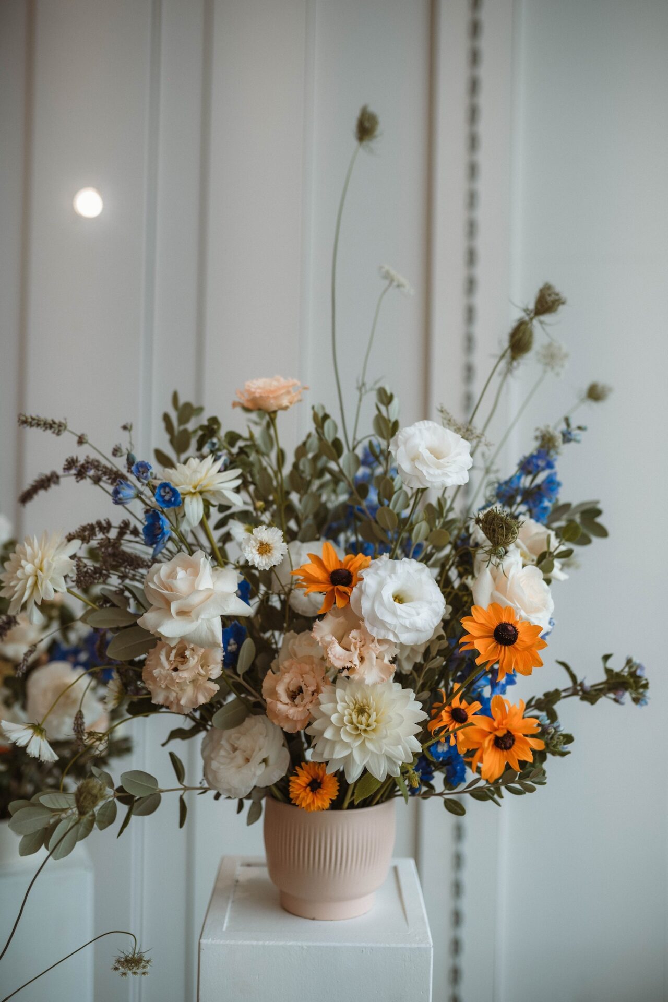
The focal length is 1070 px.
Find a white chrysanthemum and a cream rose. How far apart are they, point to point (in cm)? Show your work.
White chrysanthemum: pixel (366, 727), depth ≈ 106.4 cm
Cream rose: pixel (191, 599), depth ≈ 105.0 cm
Offset in the image plane ≈ 21.5 cm
Depth offset = 106.4 − 105.0 = 1.4 cm
Straight-line distance = √(offset in the image plane² + depth offset²) = √(21.5² + 1.4²) = 21.5 cm
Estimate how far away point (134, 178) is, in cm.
163.2
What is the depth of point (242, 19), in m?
1.629
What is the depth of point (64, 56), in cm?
161.6
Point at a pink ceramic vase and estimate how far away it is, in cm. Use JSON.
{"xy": [327, 857], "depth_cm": 118.8}
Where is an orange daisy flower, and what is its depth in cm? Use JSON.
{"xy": [503, 639], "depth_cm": 105.8}
